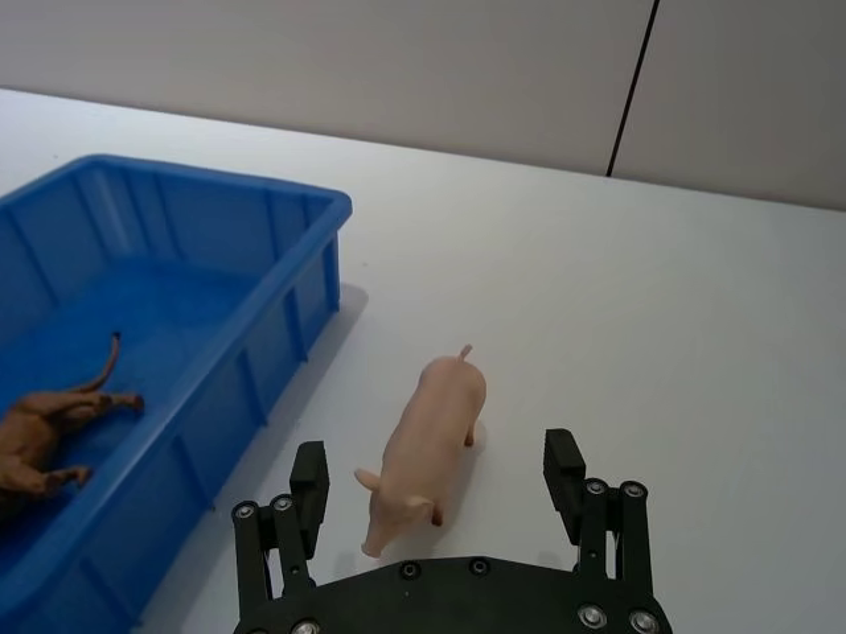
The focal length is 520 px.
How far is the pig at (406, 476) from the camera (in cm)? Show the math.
Physical size ≈ 9.0 cm
Edges: (374, 556), (458, 352)
Size in pixels = sqrt((458 - 374)^2 + (556 - 352)^2) = 221 px
Distance from the camera = focal length * physical size / size in pixels = 520 * 9.0 / 221 = 21.2 cm
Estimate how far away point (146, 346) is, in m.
0.29
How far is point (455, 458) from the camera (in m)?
0.20
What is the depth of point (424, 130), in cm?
52.8
